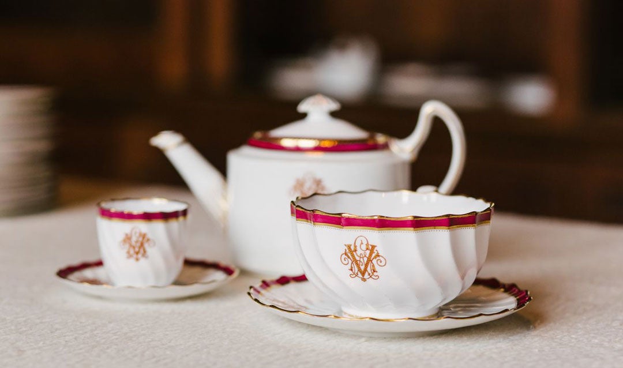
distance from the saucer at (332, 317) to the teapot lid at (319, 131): 21 cm
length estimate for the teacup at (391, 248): 10 cm
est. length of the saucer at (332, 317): 16 cm
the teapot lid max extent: 9 cm
